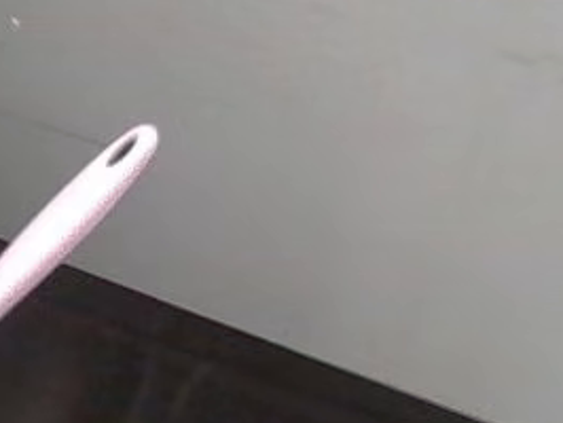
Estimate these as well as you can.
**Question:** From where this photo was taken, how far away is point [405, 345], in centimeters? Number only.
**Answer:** 82.0

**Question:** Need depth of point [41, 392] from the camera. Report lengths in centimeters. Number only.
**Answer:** 37.1

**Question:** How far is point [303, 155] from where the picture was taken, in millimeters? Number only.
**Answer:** 761

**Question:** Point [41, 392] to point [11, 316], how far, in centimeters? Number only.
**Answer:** 5.6

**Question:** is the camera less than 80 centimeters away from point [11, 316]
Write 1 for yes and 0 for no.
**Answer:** 1

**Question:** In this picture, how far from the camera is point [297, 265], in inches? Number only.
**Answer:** 31.7

